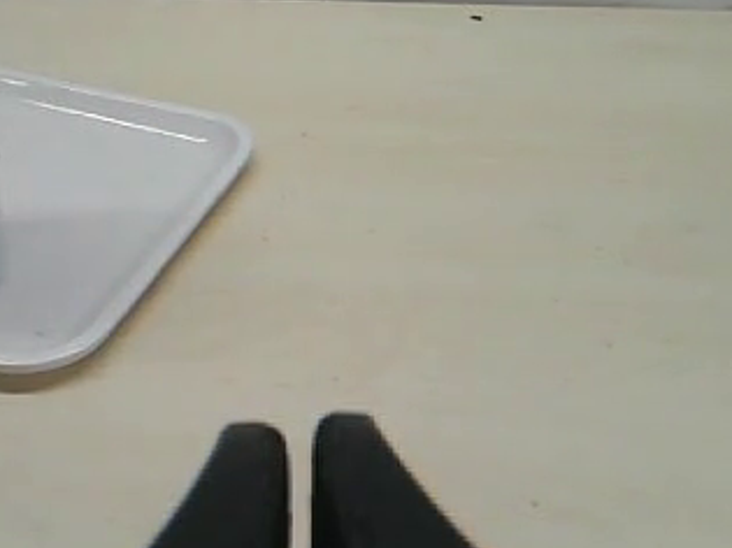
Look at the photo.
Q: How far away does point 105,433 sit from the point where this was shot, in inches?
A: 15.2 inches
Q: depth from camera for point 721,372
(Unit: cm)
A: 44.1 centimeters
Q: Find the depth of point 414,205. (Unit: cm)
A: 51.8 centimeters
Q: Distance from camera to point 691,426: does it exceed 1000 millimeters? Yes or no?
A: No
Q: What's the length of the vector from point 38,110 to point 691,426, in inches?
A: 13.1 inches
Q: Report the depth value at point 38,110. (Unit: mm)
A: 551 millimeters
